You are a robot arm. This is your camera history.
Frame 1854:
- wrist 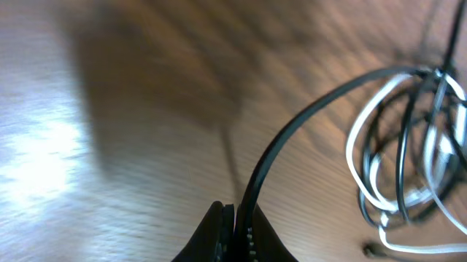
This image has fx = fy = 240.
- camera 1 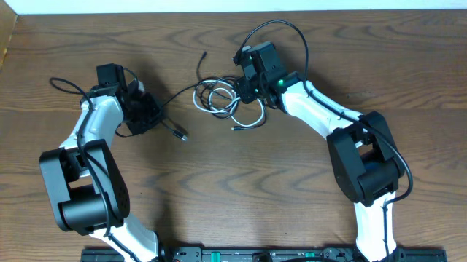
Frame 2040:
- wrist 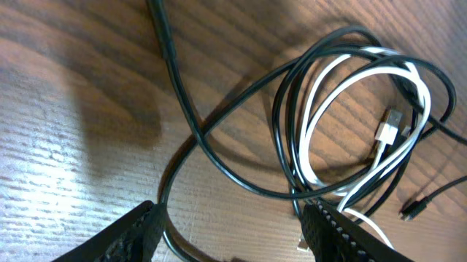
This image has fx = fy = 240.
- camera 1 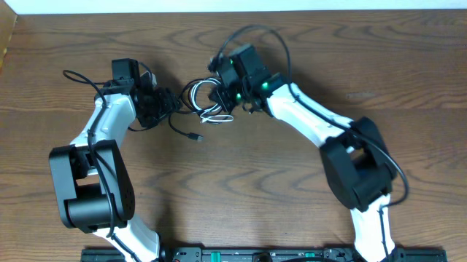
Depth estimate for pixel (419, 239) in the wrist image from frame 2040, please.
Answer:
Roughly 0.271 metres.
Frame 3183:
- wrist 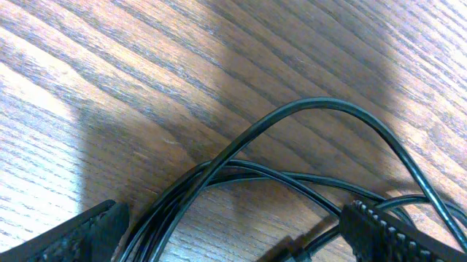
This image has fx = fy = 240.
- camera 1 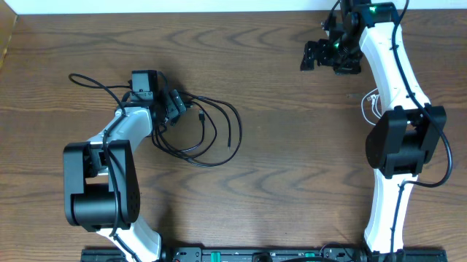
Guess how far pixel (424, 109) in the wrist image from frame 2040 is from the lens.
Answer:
The camera is 0.173 metres from pixel (424, 109) in the wrist image from frame 2040.
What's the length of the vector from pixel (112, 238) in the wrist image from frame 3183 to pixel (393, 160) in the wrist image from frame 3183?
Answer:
Close to 0.134 metres.
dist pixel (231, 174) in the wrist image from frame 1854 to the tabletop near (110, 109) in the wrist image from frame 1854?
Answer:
Roughly 0.072 metres in a straight line.
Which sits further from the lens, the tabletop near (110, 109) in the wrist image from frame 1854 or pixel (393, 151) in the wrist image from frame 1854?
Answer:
Pixel (393, 151) in the wrist image from frame 1854, by depth.
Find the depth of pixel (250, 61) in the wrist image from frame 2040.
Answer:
It's 0.130 metres away.
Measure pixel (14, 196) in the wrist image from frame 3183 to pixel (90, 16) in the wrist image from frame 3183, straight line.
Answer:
That's roughly 0.077 metres.
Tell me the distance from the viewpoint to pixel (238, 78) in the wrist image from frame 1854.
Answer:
0.119 metres or so.
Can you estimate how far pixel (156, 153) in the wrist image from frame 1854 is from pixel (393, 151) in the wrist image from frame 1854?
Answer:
About 0.195 metres.
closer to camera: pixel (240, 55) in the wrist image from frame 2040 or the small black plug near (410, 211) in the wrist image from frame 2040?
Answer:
It looks like pixel (240, 55) in the wrist image from frame 2040 is nearer.
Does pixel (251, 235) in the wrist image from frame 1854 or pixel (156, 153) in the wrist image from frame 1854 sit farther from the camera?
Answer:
Pixel (156, 153) in the wrist image from frame 1854 sits farther back.
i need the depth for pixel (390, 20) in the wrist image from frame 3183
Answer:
It's roughly 0.118 metres from the lens.
